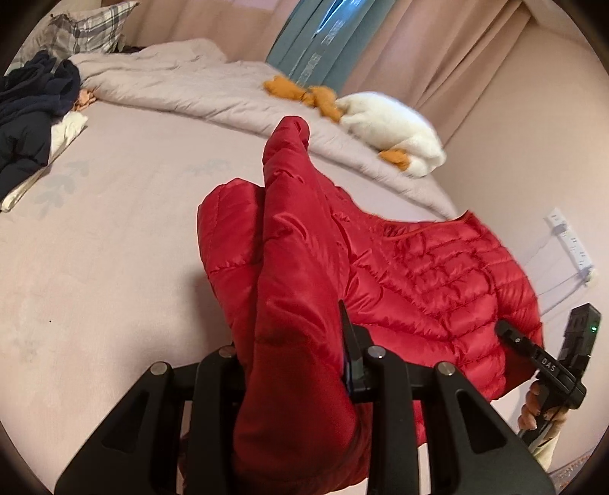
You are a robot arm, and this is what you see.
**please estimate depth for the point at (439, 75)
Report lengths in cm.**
94.5 cm or so.

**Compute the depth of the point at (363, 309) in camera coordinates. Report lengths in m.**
0.159 m from the camera.

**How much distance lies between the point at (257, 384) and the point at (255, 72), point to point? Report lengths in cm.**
Somewhere around 115.3 cm.

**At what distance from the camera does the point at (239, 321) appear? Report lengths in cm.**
Maybe 8.6 cm.

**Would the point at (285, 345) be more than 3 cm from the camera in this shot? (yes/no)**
yes

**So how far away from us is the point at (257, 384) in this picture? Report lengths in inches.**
Its depth is about 2.4 in.

